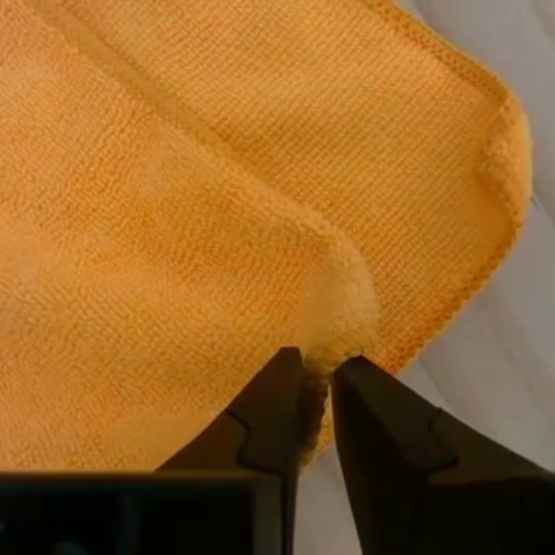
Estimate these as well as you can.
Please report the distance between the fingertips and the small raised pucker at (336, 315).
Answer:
My estimate: 1.2 centimetres.
